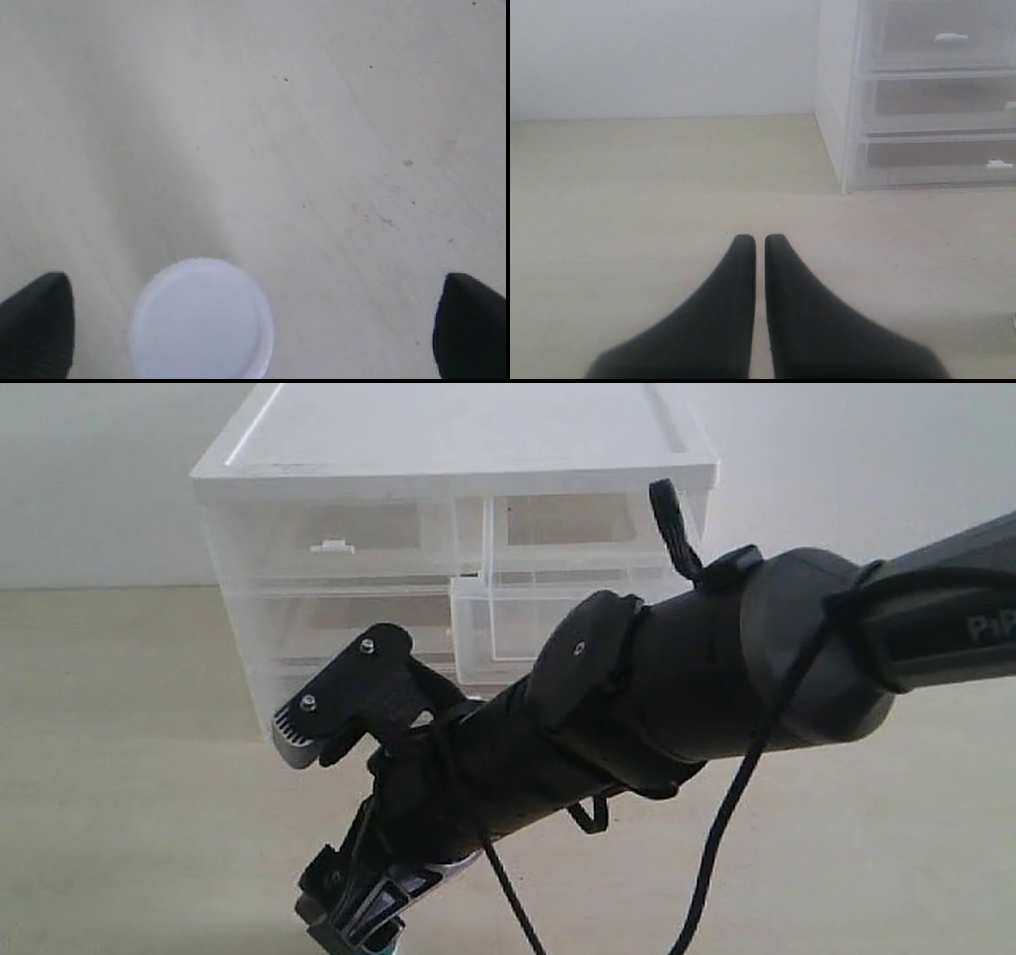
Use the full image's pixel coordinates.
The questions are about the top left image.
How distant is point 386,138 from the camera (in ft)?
0.741

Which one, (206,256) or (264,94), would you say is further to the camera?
(264,94)

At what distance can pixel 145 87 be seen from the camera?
9.23 inches

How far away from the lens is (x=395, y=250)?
208mm

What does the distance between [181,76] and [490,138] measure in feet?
0.460

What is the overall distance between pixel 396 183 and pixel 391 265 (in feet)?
0.116

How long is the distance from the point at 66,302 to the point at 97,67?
0.148m

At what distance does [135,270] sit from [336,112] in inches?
4.32

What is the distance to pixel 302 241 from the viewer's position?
210mm

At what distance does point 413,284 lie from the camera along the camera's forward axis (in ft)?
0.668

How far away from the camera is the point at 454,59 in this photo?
24.0cm

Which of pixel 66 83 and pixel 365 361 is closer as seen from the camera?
pixel 365 361

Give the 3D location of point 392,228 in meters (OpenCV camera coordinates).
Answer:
(0.057, 0.016, 0.211)

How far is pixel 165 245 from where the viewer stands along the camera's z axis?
0.209 metres

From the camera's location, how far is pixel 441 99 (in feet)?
0.763

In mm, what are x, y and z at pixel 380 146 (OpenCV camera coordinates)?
(55, -19, 224)

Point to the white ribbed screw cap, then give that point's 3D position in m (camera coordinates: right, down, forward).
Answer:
[202, 333], at (-0.012, 0.035, 0.126)

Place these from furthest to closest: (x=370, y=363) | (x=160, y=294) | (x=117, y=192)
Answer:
(x=117, y=192), (x=370, y=363), (x=160, y=294)
